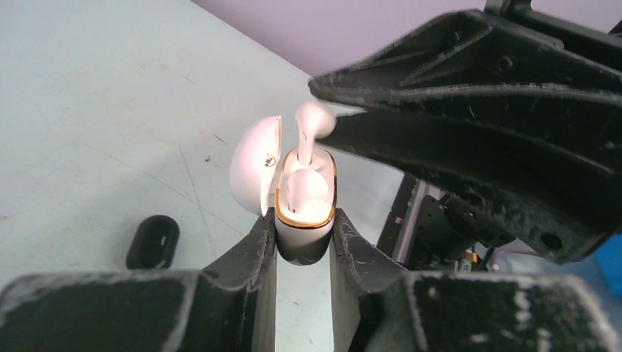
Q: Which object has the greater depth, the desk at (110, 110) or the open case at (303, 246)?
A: desk
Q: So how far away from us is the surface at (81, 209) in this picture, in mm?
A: 310
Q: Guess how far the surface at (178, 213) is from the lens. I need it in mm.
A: 349
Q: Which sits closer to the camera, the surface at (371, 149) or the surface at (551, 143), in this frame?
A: surface at (551, 143)
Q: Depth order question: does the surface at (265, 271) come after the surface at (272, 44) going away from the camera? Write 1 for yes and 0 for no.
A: 0
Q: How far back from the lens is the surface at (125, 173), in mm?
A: 356
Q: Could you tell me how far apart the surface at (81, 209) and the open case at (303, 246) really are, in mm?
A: 301
